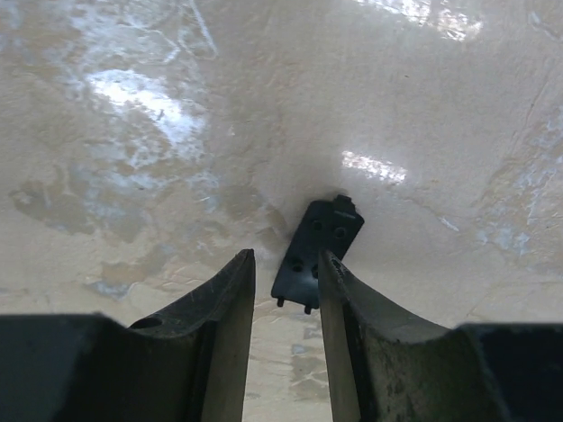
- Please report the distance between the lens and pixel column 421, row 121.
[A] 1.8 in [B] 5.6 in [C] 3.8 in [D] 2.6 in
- B
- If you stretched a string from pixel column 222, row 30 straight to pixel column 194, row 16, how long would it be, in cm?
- 1.1 cm
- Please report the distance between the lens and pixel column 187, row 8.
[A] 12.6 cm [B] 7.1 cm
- A
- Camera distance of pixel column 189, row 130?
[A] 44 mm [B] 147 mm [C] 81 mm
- B
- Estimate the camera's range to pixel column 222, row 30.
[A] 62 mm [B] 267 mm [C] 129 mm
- C
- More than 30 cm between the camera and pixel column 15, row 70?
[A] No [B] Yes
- A
